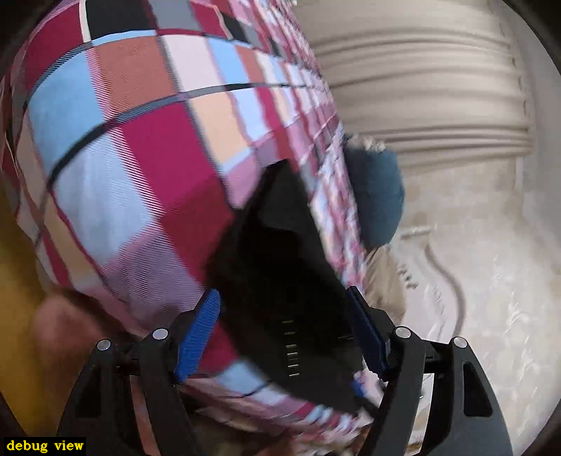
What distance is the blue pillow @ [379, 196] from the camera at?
926 mm.
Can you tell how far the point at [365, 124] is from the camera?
1436 mm.
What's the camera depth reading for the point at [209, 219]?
148 mm.
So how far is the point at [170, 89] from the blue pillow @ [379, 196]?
979 mm.
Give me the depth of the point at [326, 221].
460 mm.
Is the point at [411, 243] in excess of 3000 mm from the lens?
No.
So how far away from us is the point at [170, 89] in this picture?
111 mm.
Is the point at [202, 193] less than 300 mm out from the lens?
Yes.
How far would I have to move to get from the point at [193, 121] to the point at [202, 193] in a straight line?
56 mm.
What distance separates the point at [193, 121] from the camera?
133 mm.
